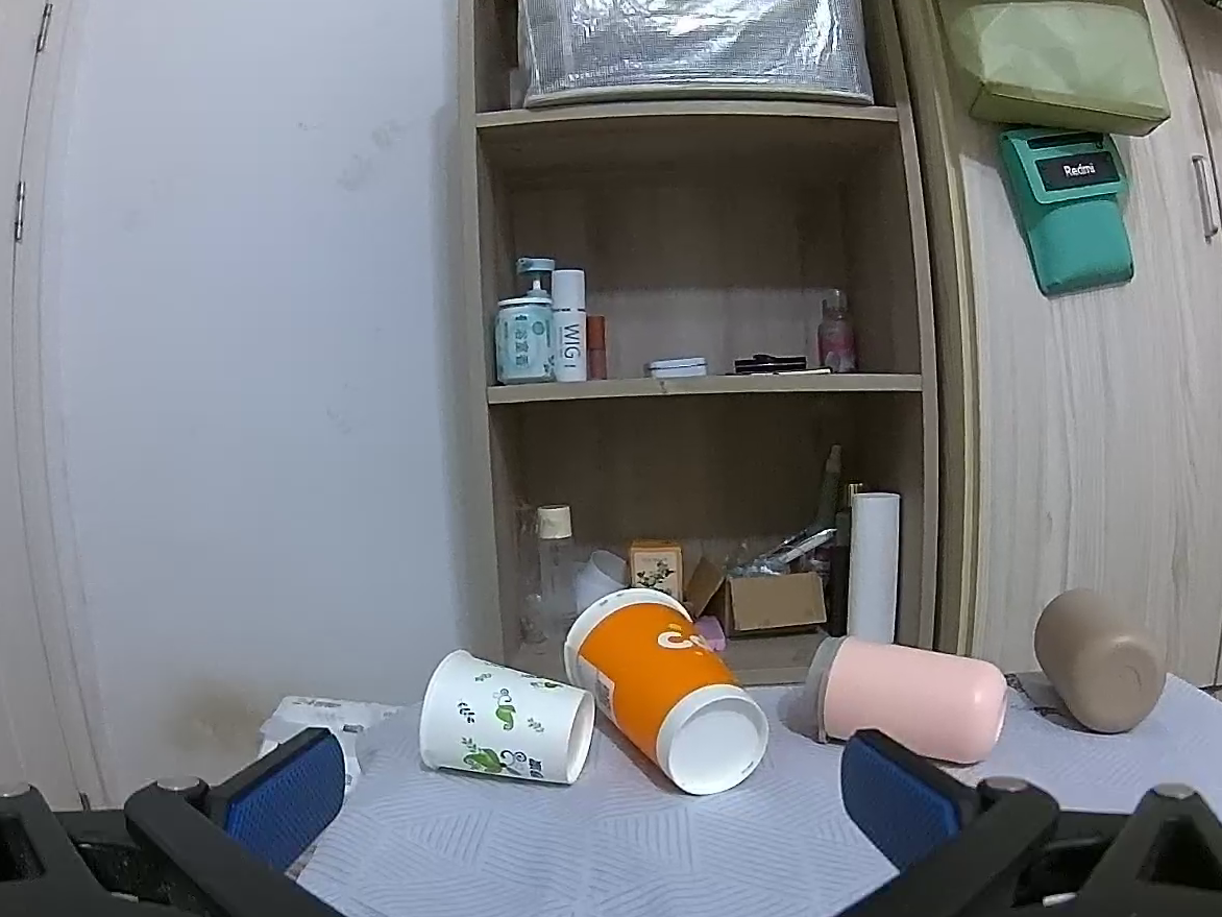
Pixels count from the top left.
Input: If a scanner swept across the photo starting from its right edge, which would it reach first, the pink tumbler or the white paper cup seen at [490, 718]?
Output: The pink tumbler
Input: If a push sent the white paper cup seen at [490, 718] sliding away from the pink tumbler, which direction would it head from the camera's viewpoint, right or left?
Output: Left
